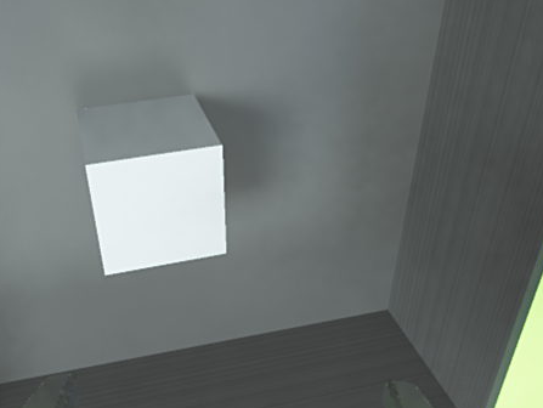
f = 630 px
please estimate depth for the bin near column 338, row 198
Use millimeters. Around 253mm
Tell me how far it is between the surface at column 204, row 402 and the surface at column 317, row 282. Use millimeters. Around 70mm
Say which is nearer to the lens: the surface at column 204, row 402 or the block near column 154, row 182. The block near column 154, row 182
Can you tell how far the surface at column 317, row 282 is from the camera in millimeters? Around 274mm
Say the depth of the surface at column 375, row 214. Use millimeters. Around 264mm
